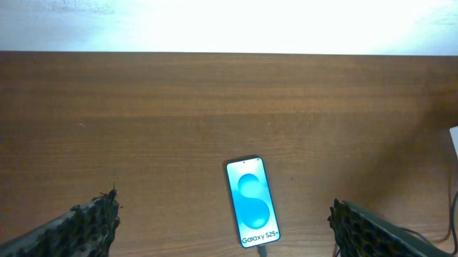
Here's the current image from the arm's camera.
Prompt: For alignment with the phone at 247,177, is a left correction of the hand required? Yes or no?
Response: No

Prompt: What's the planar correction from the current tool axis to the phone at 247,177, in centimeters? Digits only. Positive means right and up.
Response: 3.5, -21.4

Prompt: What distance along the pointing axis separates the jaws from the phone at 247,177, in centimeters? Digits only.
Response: 29.7

